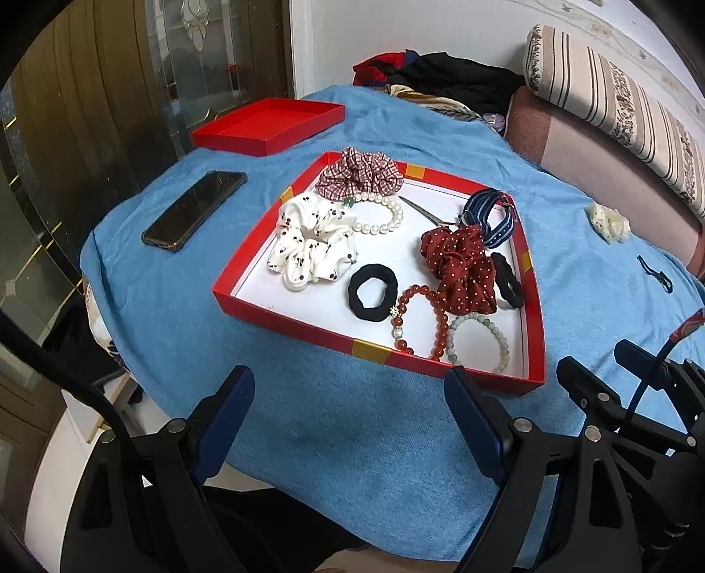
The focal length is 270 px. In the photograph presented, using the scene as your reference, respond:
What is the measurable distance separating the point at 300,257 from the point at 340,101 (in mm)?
526

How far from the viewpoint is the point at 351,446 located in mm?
159

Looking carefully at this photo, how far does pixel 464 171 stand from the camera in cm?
38.0

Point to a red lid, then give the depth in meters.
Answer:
(269, 126), 0.470 meters

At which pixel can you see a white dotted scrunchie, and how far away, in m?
(311, 245), 0.213 m

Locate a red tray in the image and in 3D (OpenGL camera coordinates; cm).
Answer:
(282, 315), at (-4.7, -1.4, -18.2)

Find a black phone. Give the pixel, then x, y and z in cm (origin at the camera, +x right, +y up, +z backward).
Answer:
[194,210], at (-19.6, 10.7, -28.8)

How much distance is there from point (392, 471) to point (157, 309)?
248 millimetres

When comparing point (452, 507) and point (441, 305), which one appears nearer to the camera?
point (452, 507)

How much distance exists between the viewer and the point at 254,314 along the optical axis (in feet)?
0.635

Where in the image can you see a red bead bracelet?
(421, 322)

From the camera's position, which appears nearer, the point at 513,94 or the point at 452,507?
the point at 452,507

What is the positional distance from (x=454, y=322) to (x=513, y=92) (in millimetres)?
746

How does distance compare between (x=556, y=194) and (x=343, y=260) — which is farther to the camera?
(x=556, y=194)

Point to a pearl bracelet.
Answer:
(379,216)

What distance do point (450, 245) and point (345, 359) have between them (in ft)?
0.419

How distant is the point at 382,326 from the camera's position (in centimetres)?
20.6

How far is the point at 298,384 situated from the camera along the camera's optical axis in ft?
0.599

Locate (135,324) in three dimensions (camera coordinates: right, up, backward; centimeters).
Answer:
(-21.3, -2.9, -20.6)

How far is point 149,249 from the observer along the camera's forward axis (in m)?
0.261

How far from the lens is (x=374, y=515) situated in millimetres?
134

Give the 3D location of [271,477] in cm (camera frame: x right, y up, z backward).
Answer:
(-5.3, -12.2, -14.6)

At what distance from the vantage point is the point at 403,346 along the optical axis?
19.5 centimetres
